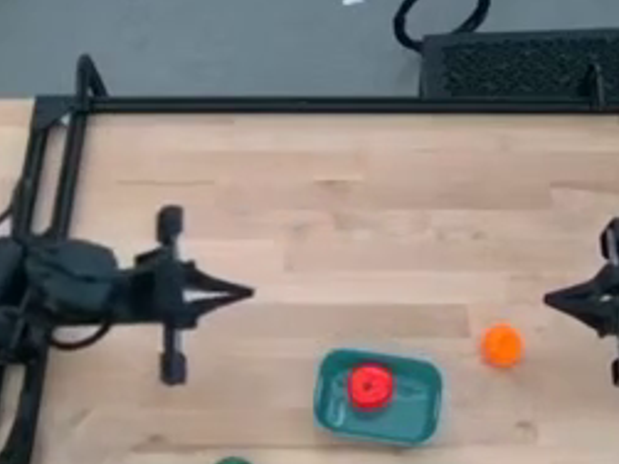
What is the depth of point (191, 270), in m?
0.817
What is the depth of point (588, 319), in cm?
87.6
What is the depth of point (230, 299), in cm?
83.1
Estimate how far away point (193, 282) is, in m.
0.802
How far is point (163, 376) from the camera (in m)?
0.783
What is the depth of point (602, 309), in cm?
84.6
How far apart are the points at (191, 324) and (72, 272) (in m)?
0.148
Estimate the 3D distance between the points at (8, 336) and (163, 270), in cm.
29.8
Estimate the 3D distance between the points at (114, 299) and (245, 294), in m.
0.137
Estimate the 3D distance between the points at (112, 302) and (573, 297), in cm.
49.1
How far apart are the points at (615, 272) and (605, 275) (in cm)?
1.4
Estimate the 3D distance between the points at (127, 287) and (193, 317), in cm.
7.2
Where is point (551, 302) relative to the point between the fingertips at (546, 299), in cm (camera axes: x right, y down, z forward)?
0.4, 0.2, -0.7
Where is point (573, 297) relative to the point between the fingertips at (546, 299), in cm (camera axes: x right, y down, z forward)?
3.0, -0.3, 0.1
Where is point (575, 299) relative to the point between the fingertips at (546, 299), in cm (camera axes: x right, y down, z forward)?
3.0, -0.1, -1.1
